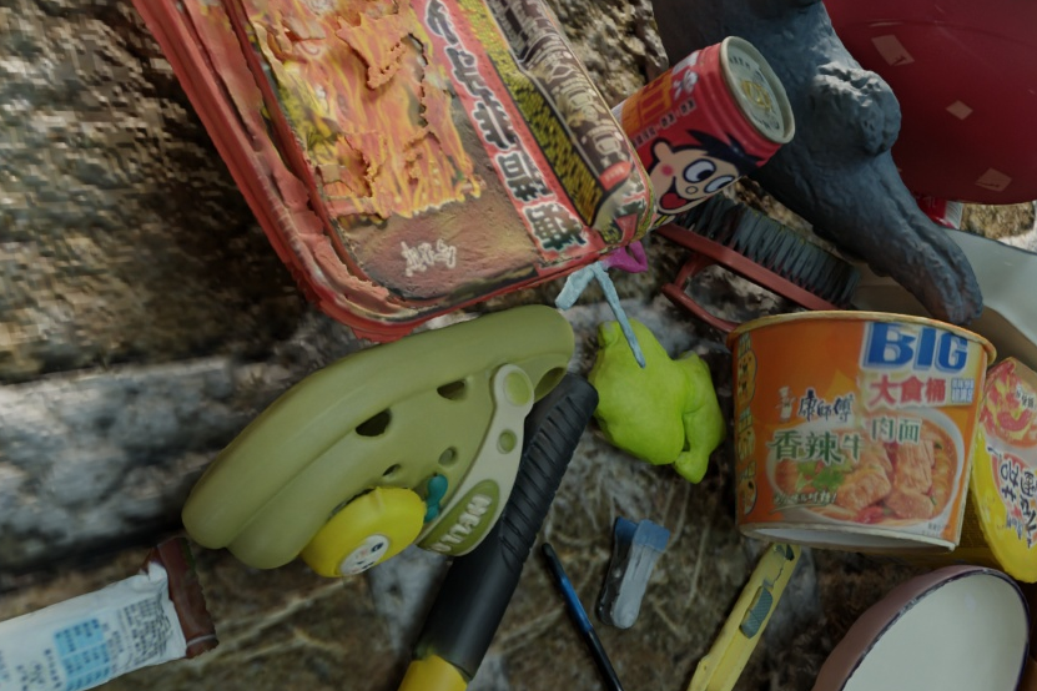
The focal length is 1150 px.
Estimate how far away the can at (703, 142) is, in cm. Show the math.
Edge pixels: (641, 162), (779, 78)
Actual span across the view ≈ 8.4 cm
Span in pixels = √((779 - 641)² + (162 - 78)²) = 162 px
Depth = focal length · actual span / span in pixels = 1150 · 8.4 / 162 = 59.6 cm
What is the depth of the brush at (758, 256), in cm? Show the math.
Edge pixels: (679, 216), (849, 307)
Actual span across the view ≈ 11.3 cm
Span in pixels = √((849 - 679)² + (307 - 216)²) = 193 px
Depth = focal length · actual span / span in pixels = 1150 · 11.3 / 193 = 67.3 cm
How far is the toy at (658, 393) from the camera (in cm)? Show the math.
Edge pixels: (592, 366), (725, 433)
Actual span across the view ≈ 7.9 cm
Span in pixels = √((725 - 592)² + (433 - 366)²) = 149 px
Depth = focal length · actual span / span in pixels = 1150 · 7.9 / 149 = 61.0 cm
